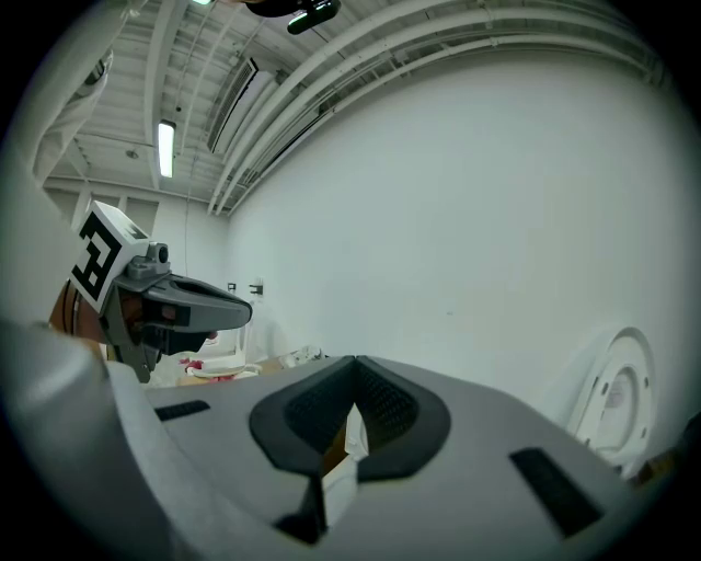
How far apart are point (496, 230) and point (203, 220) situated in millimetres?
4371

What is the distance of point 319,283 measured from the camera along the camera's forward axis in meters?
1.036

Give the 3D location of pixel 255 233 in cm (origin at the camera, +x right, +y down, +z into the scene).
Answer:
(-122.3, -51.3, 184.7)

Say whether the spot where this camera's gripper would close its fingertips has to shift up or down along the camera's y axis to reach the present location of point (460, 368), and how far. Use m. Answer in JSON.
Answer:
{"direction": "down", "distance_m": 0.310}

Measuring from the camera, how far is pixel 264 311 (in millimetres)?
1518

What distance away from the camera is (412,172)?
707 millimetres

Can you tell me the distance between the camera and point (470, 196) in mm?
549

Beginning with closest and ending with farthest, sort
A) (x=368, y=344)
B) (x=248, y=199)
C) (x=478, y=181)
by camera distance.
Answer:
(x=478, y=181) < (x=368, y=344) < (x=248, y=199)

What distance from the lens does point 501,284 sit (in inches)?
18.70

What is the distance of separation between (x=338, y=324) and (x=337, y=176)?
95.5 centimetres

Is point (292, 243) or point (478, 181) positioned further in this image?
point (292, 243)

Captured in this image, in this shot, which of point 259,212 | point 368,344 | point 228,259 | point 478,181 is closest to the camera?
point 478,181

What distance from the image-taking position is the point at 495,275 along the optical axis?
1.606 ft

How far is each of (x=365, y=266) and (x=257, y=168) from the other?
84.22 inches

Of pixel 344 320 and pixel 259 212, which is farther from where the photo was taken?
pixel 259 212

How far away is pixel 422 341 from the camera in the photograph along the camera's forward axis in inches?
24.87

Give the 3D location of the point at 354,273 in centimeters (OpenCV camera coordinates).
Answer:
(0.1, -0.9, 87.2)

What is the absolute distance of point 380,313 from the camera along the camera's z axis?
76.1cm

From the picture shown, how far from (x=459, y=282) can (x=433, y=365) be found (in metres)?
0.353

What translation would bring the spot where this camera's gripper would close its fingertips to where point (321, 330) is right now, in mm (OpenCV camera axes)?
(-198, 293, 887)

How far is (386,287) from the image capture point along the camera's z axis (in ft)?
2.480

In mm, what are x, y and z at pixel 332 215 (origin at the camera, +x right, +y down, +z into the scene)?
(-139, -383, 1017)

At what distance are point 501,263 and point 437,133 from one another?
0.695 metres

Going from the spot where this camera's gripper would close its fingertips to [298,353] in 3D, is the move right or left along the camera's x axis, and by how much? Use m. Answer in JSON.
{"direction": "left", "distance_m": 0.349}

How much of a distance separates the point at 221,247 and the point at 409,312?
3864 millimetres

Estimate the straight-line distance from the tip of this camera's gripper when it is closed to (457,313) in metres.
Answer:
0.614

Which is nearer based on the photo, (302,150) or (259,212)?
(302,150)
